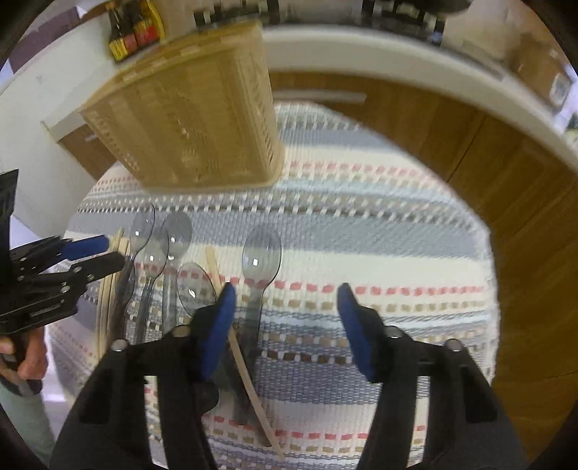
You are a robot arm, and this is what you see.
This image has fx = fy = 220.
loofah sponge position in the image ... not in the image
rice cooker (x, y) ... rice cooker not found
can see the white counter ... yep
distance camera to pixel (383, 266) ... 7.4 inches
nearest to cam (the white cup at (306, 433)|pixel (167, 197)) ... can't see any white cup
